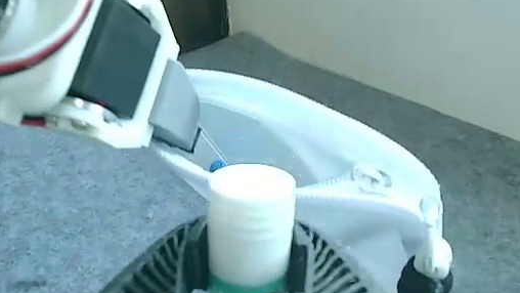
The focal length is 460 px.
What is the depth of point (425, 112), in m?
0.525
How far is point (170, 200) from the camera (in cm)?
42.7
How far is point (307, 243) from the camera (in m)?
0.112
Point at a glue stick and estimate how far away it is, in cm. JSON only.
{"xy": [252, 195], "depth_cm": 10.4}
